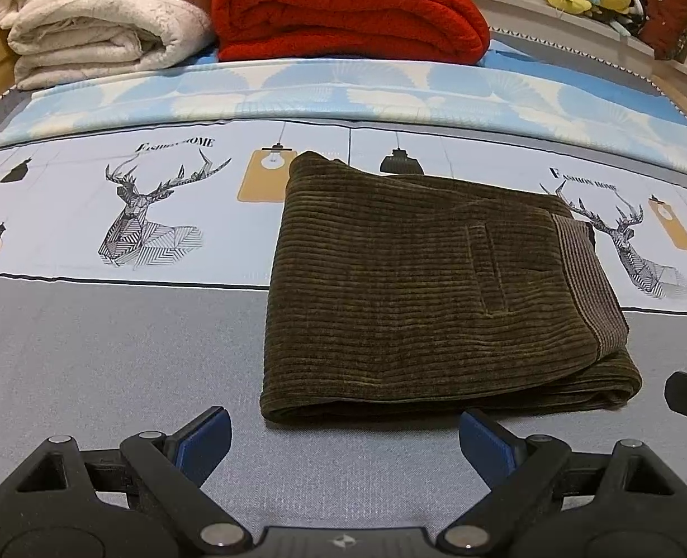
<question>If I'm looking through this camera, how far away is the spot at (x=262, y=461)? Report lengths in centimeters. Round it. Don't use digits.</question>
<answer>Twenty-seven centimetres.</answer>
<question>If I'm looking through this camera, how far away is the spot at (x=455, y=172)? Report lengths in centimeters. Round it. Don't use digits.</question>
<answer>Fifty-three centimetres.</answer>
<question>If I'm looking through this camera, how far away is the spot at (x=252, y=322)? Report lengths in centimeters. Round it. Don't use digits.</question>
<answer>Thirty-five centimetres.</answer>
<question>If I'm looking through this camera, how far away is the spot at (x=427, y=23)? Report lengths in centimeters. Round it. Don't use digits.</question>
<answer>Seventy-one centimetres.</answer>
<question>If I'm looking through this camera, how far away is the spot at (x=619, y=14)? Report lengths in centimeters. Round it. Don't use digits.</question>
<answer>One hundred three centimetres.</answer>
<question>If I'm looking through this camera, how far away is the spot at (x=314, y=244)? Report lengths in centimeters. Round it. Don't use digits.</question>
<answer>Thirty-five centimetres.</answer>
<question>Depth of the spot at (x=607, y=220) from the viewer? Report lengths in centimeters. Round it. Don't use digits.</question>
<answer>Forty-nine centimetres.</answer>
